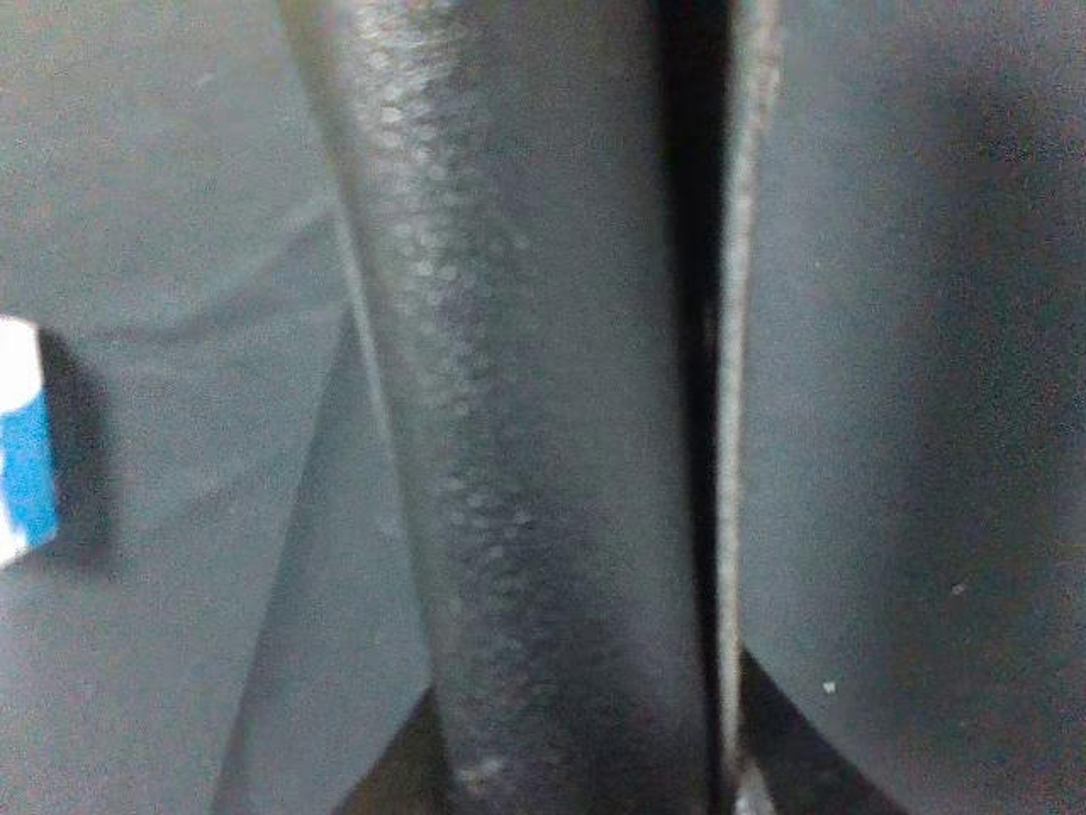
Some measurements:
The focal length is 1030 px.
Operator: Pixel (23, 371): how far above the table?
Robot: about 1.9 centimeters
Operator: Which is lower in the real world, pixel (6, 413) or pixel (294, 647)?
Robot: pixel (294, 647)
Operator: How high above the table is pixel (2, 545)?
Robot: about 3.3 centimeters
